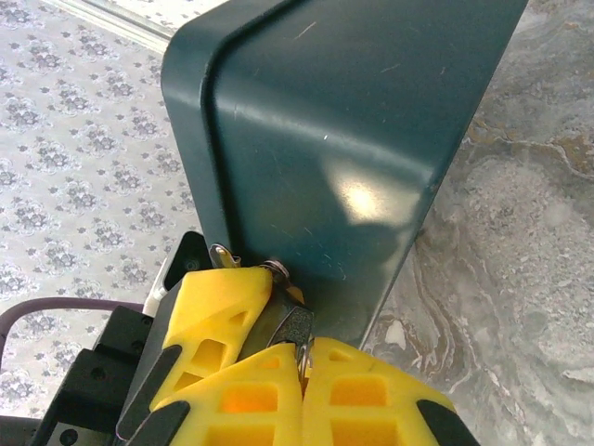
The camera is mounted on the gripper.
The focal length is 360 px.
3D distance between the key at x=294, y=325 and the padlock at x=270, y=315 ... 0.9 centimetres
camera range to the key at x=294, y=325 ... 12.3 centimetres
less depth (the padlock at x=270, y=315 vs the point at x=476, y=344) ... the padlock at x=270, y=315
the point at x=212, y=158 z distance from camera ... 11.0 centimetres
d(the point at x=476, y=344, the point at x=541, y=142) ... 11.5 centimetres
estimated 3D distance, the point at x=182, y=121 to the point at x=169, y=351 ... 7.3 centimetres
the point at x=255, y=174 depth ... 10.8 centimetres
